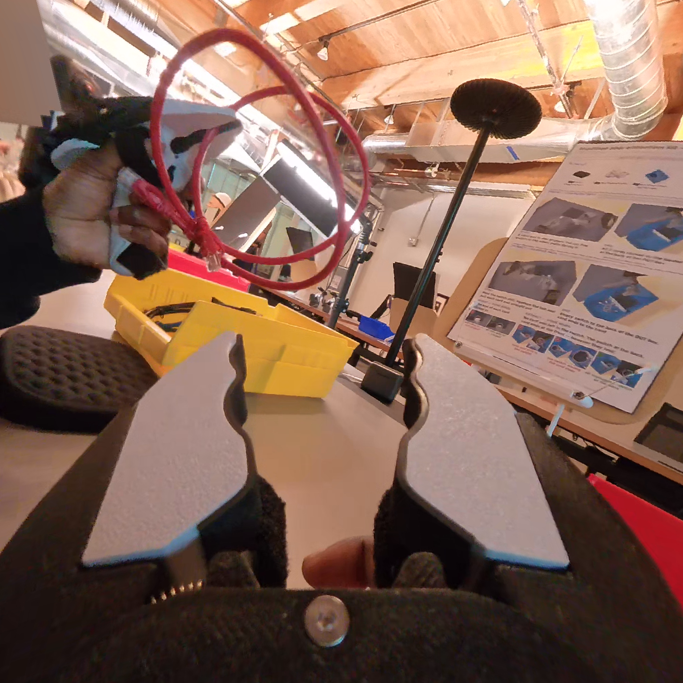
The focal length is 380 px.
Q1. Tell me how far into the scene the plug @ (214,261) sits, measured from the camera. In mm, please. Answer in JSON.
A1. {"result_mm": 279}

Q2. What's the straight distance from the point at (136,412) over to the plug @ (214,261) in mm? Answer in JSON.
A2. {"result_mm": 211}

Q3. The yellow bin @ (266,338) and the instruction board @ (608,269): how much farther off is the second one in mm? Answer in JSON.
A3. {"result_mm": 130}

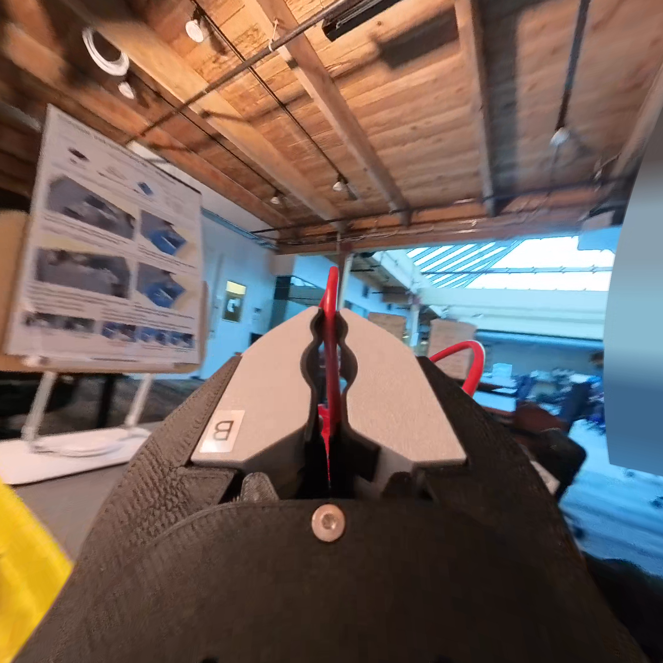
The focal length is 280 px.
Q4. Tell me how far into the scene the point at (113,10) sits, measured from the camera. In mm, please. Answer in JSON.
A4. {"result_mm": 2202}

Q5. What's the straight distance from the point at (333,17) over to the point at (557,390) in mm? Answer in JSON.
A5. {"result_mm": 5959}

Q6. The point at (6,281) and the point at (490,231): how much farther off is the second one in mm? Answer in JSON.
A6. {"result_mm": 3691}

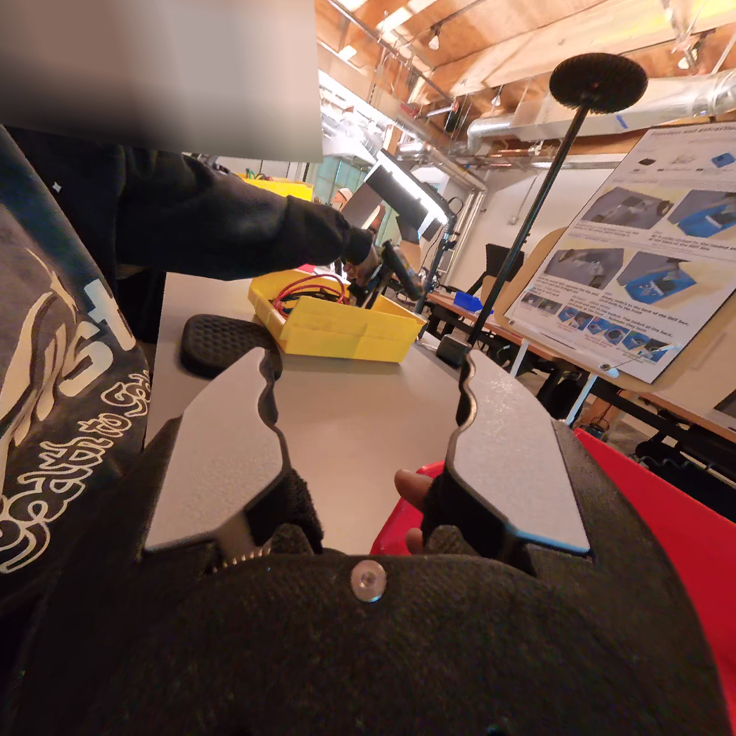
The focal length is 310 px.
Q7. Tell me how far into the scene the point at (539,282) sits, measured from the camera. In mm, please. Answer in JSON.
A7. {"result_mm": 642}

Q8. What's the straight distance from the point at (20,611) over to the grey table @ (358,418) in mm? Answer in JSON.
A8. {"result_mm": 306}

